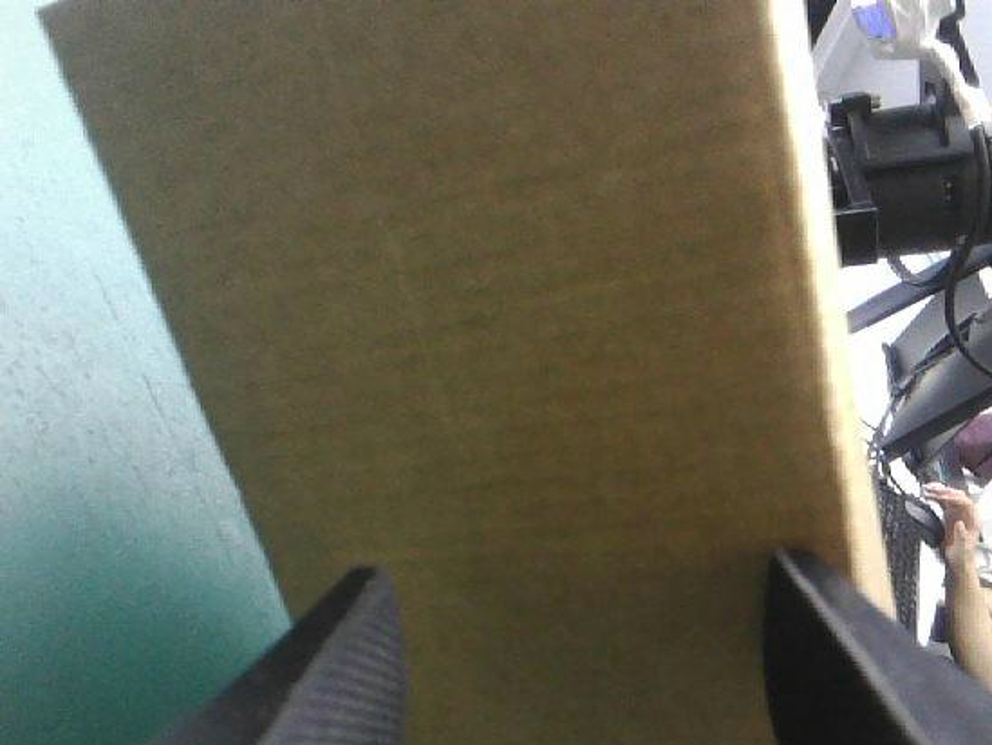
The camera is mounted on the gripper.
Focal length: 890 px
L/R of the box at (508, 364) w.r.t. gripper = left
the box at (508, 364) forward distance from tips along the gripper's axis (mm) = 14
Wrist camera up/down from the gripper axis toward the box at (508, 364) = up
